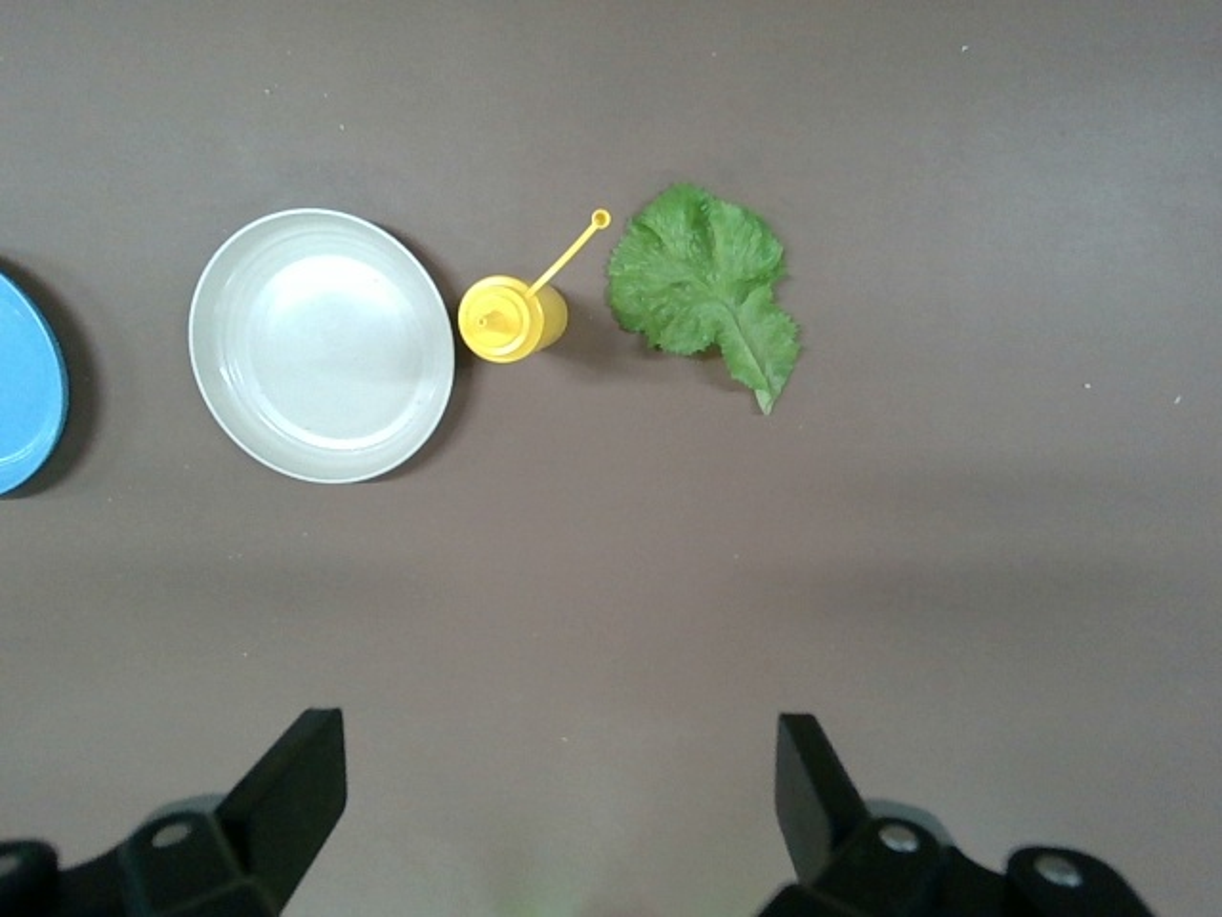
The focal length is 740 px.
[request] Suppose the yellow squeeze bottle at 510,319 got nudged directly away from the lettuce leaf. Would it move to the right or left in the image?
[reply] Left.
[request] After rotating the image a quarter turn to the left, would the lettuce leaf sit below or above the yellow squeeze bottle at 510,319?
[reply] Above.
